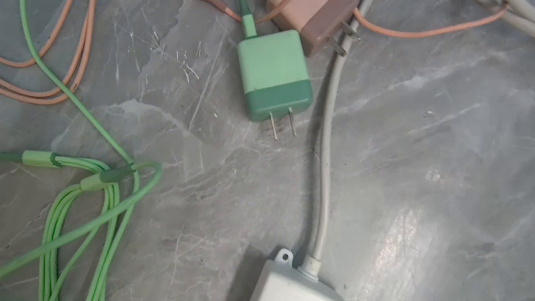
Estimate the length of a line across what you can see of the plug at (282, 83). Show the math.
Real size ≈ 4.1 cm
Edges: (244, 92), (309, 78)
Size in the image = √((309 − 244)² + (92 − 78)²) = 66 px
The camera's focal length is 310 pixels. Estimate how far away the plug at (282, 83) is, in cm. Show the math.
Distance = focal length × real size ÷ size in the image = 310 × 4.1 ÷ 66 = 19.3 cm
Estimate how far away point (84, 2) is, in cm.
22.6
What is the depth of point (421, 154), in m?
0.208
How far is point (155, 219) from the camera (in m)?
0.212
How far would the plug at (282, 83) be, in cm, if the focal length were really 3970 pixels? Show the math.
Distance = focal length × real size ÷ size in the image = 3970 × 4.1 ÷ 66 = 246.6 cm
